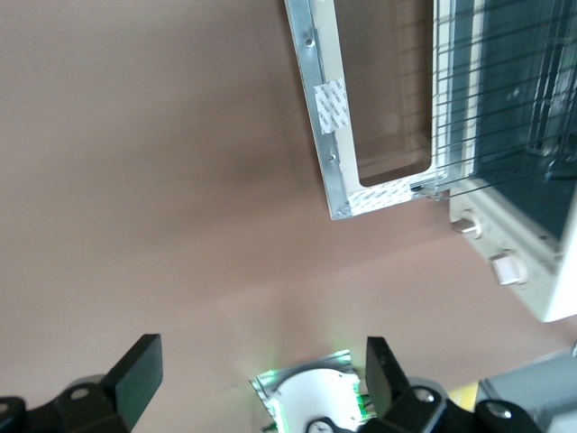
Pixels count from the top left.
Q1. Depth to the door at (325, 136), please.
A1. 362 mm

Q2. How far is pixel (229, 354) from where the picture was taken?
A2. 599 mm

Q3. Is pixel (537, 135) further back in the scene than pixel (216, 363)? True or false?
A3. false

